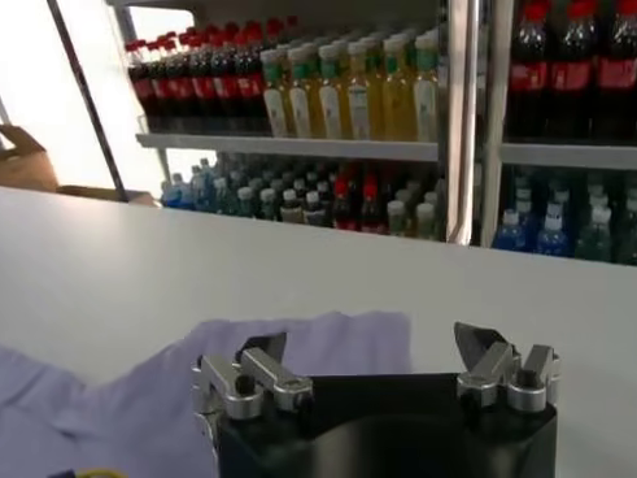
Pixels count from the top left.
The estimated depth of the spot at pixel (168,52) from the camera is 1.14 metres.
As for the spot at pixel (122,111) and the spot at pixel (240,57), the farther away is the spot at pixel (122,111).
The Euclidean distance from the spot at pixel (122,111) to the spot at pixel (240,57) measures 1.46 metres.
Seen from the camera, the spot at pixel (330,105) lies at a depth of 0.95 metres.
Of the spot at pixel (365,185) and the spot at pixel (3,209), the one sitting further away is the spot at pixel (365,185).
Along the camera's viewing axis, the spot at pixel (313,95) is 0.96 metres out.
